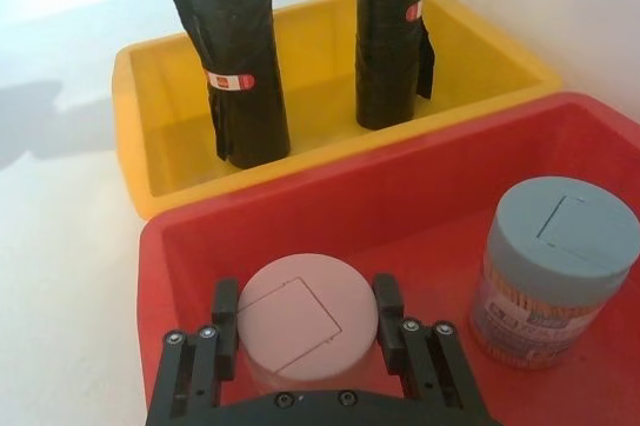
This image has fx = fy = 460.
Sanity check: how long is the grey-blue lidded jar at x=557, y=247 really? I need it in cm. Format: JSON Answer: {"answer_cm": 8.6}
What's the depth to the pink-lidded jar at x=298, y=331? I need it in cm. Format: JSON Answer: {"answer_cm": 15.8}
